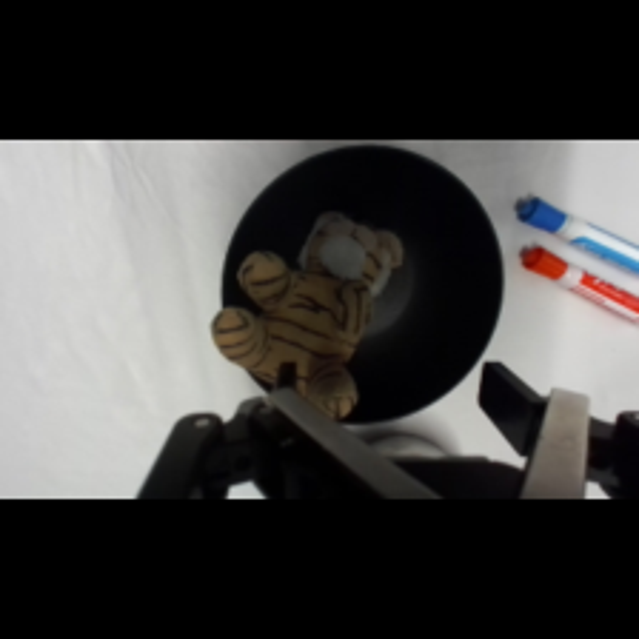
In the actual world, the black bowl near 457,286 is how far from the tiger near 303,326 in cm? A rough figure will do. roughly 13 centimetres
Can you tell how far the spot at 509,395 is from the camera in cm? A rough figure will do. The spot at 509,395 sits about 13 centimetres away.
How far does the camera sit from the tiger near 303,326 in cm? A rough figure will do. Its depth is about 18 centimetres.
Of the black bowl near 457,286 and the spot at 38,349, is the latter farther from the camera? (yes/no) yes
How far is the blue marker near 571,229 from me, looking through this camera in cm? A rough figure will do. Estimated at 25 centimetres.
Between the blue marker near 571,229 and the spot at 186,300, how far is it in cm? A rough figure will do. Around 30 centimetres.
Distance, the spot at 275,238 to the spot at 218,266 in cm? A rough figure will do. Roughly 6 centimetres.
